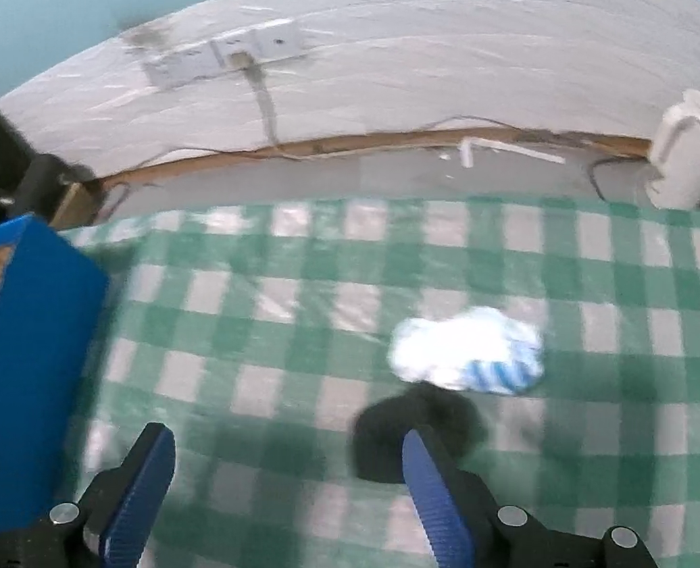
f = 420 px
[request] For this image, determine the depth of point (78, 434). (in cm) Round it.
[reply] 27 cm
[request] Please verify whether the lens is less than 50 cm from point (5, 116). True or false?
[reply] false
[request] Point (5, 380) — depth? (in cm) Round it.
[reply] 22 cm
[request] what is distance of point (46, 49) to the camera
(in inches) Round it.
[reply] 25 in
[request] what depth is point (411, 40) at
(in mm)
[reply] 673 mm
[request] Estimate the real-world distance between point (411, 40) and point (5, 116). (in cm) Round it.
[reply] 103 cm
